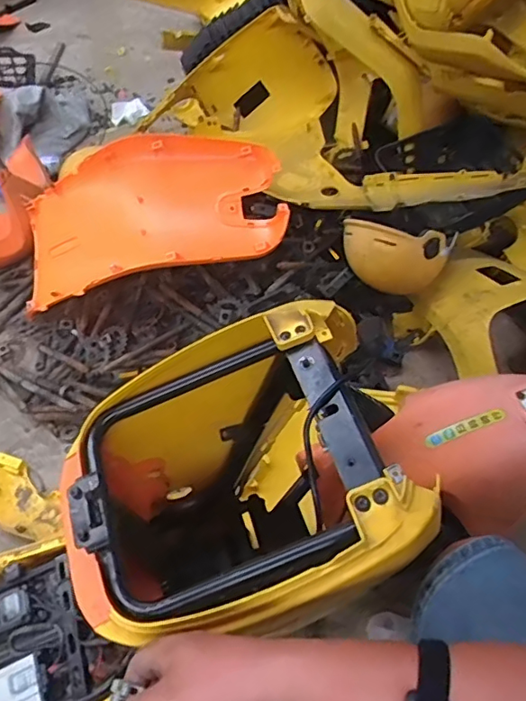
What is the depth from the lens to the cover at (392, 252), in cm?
117.7
